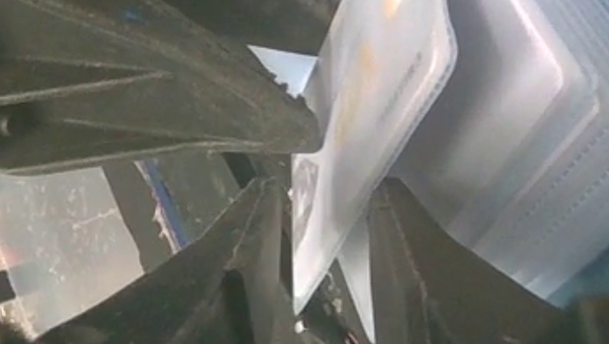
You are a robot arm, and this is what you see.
[request] How far is the surface at x=435, y=283 from me, looking through this camera?
1: 27.7cm
2: 8.9cm
3: 15.7cm
[reply] 2
[request] How far is the surface at x=48, y=281 from me, looking through this camera?
1: 58.6cm
2: 33.7cm
[reply] 1
[request] How far is the surface at x=496, y=96 from me, looking through this camera?
1: 8.1cm
2: 12.5cm
[reply] 2
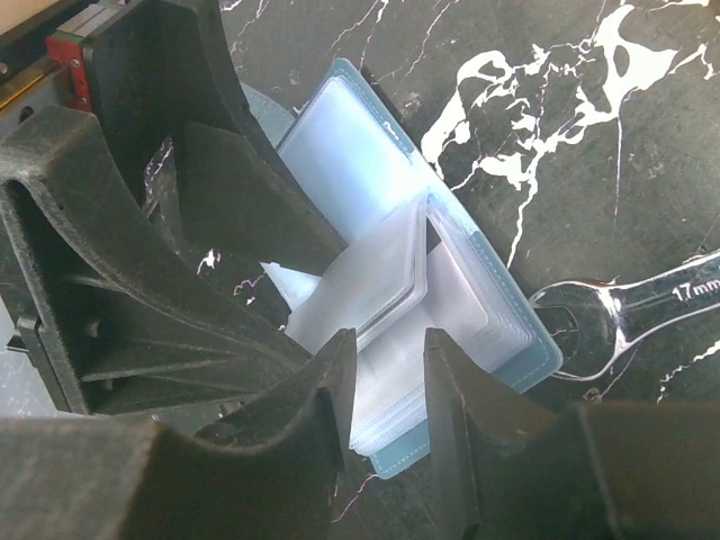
[request] How far is the surface at x=604, y=234 from me, looking through this camera?
1: 15.6cm
2: 9.5cm
3: 25.6cm
4: 5.8cm
[reply] 1
[request] How far is the surface at x=162, y=363 from me, looking through this camera?
1: 8.7cm
2: 15.1cm
3: 26.2cm
[reply] 2
[request] How far is the surface at x=398, y=182 from me, looking through this camera?
1: 20.0cm
2: 64.9cm
3: 36.0cm
4: 116.9cm
[reply] 1
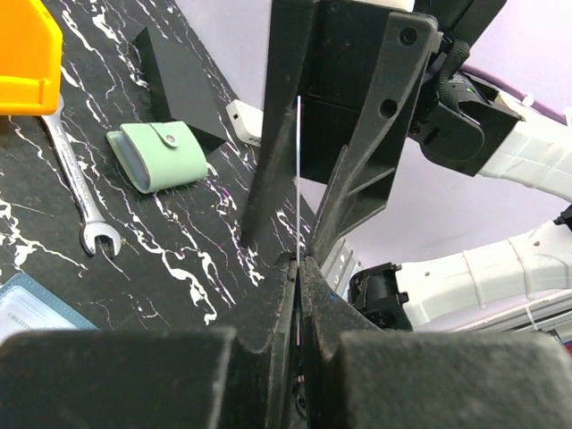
[request] How far is the surface at x=174, y=61 from me, looking through this camera?
1: 85.5cm
2: 206.6cm
3: 132.9cm
4: 55.0cm
[reply] 4
[request] How far is the surface at x=349, y=248 from me, looking through this camera?
1: 271.7cm
2: 146.6cm
3: 79.1cm
[reply] 3
[request] How far is the surface at x=8, y=87 from me, looking through this camera?
1: 58.5cm
2: 29.5cm
3: 14.9cm
4: 7.5cm
[reply] 2
